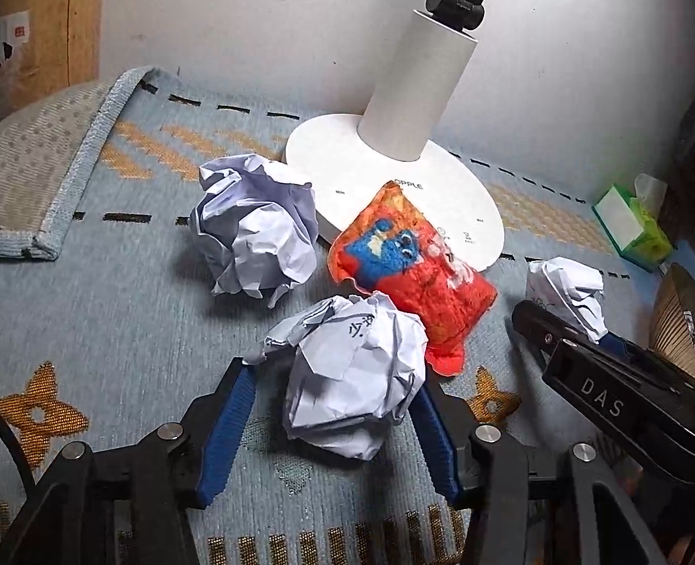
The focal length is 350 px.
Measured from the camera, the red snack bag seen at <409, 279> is 14.1 cm away.
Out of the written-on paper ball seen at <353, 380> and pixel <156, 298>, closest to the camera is the written-on paper ball seen at <353, 380>.
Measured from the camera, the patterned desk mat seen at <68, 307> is 10.7 cm away.
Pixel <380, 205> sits 15.3 cm from the camera.
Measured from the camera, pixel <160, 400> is 10.4 cm away.
